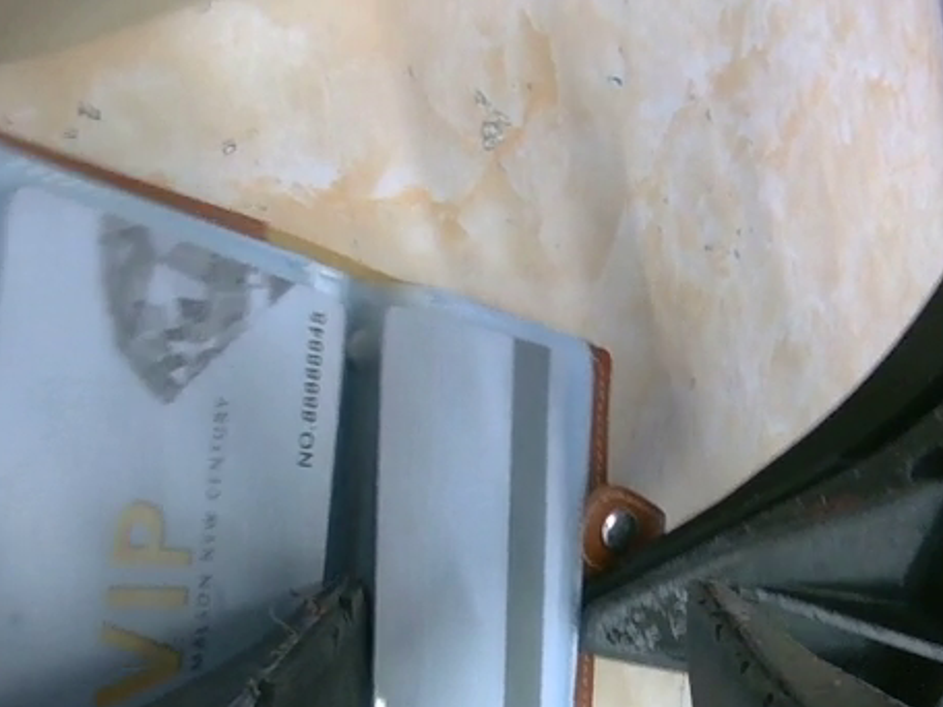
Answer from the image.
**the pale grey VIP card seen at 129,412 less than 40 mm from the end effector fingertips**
no

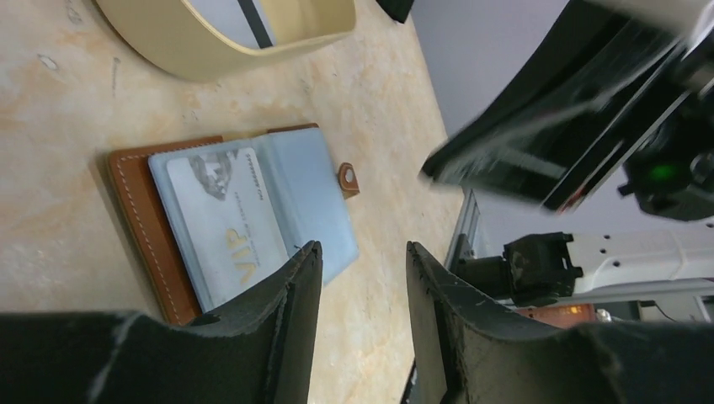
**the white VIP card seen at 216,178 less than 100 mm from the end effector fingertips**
yes

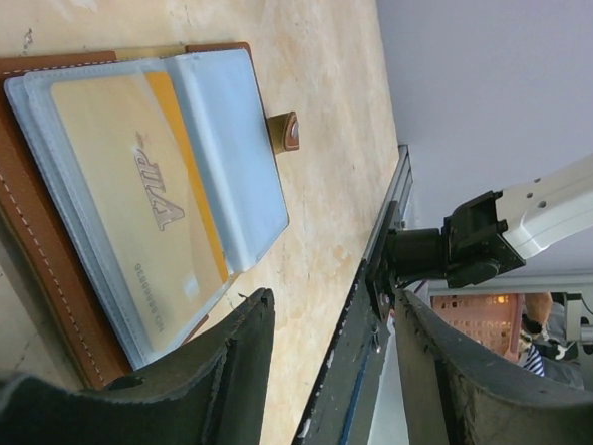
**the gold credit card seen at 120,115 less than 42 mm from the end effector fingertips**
no

